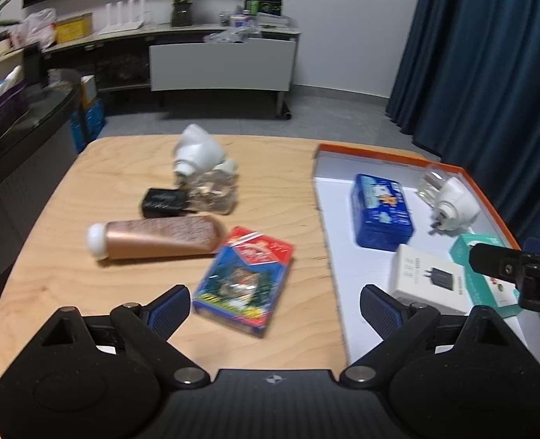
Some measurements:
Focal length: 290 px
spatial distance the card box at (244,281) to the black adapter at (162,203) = 12.1 cm.
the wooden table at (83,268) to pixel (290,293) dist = 19.5 cm.
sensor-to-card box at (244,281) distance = 22.4 cm.
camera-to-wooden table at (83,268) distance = 23.1 cm.
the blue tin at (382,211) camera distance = 28.2 cm.
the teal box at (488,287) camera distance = 22.2 cm.
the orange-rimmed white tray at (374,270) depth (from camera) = 26.8 cm.
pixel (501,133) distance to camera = 86.1 cm.
